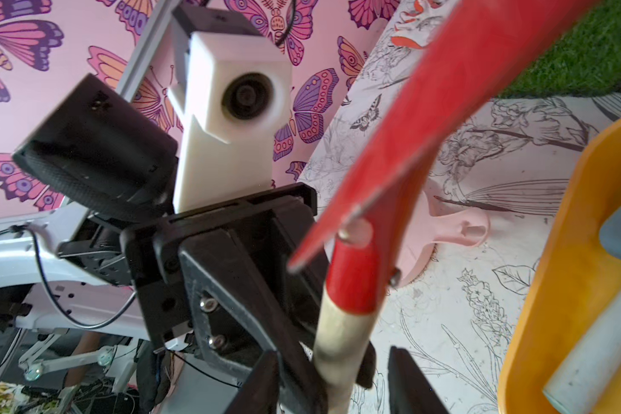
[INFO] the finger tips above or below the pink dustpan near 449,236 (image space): below
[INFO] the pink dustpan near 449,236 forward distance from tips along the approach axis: 197 millimetres
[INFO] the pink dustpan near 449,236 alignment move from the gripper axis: 121 millimetres right, then 78 millimetres down
